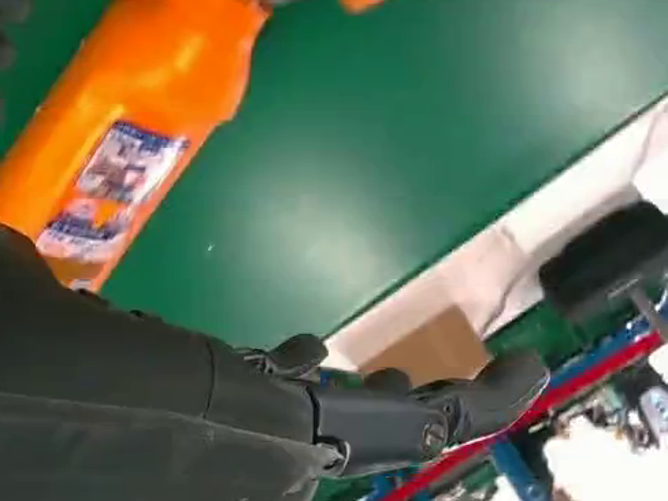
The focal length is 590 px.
Now find how far the orange bottle seen at (112, 134) is from the spot at pixel (123, 132). Use centimeters.
Approx. 0.5 centimeters

Estimate the distance from the camera to the orange bottle seen at (112, 134). Use centimeters.
Approx. 30.7 centimeters

Find the depth of the spot at pixel (60, 200). Use centimeters.
Approx. 31.8 centimeters

From where this photo was taken, how far away is the spot at pixel (123, 132) in centimeters?
Approx. 30.8 centimeters

